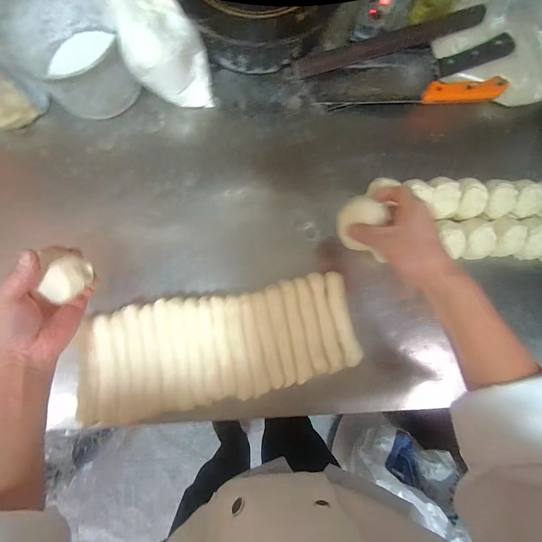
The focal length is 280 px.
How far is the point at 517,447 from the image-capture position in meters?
0.233

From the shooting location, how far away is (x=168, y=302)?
0.375m

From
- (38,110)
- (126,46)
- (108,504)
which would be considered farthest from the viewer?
(108,504)

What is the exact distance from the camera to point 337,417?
1.148 metres

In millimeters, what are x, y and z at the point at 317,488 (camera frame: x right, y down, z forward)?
(47, 220, 285)

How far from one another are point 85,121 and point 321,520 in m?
0.580

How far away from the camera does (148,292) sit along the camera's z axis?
41.1 centimetres

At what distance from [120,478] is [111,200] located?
112.3 cm

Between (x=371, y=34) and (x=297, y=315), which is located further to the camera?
(x=371, y=34)

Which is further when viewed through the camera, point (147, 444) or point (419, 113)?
point (147, 444)

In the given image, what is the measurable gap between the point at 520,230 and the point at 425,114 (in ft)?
0.746

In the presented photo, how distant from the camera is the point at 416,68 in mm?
454

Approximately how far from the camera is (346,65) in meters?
0.459

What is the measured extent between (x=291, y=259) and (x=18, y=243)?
0.401 m

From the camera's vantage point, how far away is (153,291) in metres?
0.411

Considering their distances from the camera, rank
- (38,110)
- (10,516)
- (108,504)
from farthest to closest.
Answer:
(108,504) > (38,110) > (10,516)

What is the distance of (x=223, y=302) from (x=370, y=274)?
0.728ft

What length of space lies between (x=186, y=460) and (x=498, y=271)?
1.184 m

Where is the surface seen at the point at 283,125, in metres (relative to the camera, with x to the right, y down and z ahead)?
(0.021, -0.233, 0.451)

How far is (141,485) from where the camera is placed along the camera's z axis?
1.065 meters

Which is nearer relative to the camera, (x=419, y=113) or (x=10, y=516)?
(x=10, y=516)

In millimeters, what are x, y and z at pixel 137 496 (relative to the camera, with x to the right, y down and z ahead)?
(-500, 847, 1057)

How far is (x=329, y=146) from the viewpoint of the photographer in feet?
1.483
